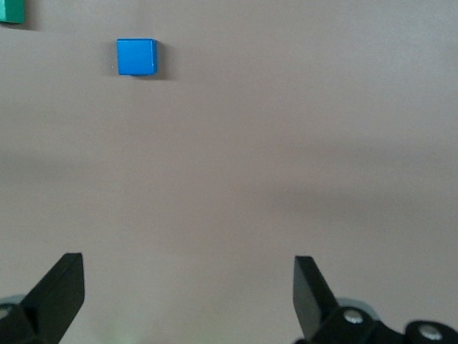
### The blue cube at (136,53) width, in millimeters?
I'd estimate 54 mm.

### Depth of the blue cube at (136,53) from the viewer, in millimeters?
It's 500 mm away.

